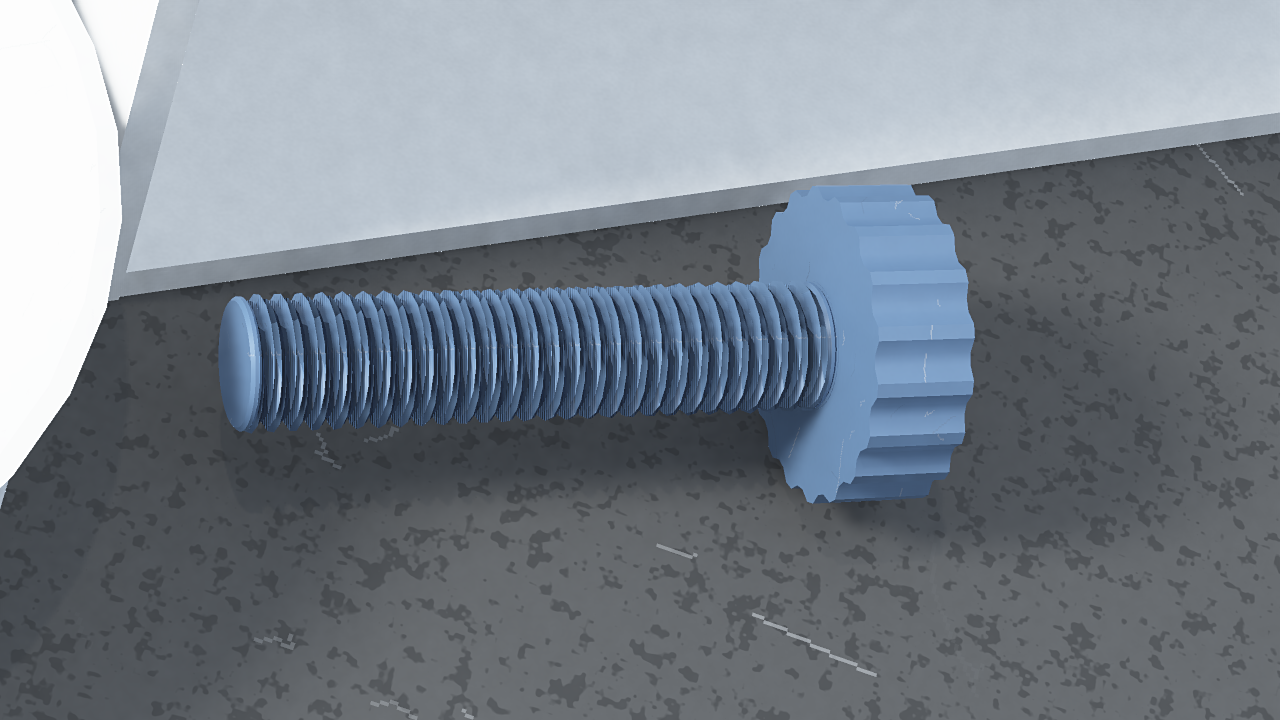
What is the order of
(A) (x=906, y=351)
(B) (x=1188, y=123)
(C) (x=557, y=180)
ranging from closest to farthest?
(A) (x=906, y=351) → (C) (x=557, y=180) → (B) (x=1188, y=123)

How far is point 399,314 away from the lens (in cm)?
52.2

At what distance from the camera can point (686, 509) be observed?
0.56m

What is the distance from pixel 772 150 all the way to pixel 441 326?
0.309 feet

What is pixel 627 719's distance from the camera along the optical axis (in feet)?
1.74

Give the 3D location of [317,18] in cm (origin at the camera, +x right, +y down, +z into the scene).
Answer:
(-5.2, -5.5, 58.6)

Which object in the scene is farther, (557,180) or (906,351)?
(557,180)

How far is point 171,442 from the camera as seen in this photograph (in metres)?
0.54

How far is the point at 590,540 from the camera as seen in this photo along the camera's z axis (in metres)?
0.55

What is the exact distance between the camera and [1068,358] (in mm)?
596

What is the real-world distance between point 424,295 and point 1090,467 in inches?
4.70

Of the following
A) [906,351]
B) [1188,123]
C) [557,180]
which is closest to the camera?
[906,351]

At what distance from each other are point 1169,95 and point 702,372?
134 millimetres

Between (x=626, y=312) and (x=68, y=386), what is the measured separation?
0.293 ft

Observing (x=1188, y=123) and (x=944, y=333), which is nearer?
(x=944, y=333)

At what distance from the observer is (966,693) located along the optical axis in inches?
21.64

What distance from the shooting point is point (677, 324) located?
53.4 cm

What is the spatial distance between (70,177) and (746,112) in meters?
0.13

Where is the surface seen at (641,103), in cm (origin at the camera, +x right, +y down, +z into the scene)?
(0.0, -4.2, 59.5)

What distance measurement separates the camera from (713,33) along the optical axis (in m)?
0.61

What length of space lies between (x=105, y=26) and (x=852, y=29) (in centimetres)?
15.1

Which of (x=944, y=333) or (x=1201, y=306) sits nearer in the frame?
(x=944, y=333)

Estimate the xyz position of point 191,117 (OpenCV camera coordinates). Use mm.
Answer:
(-70, -38, 567)
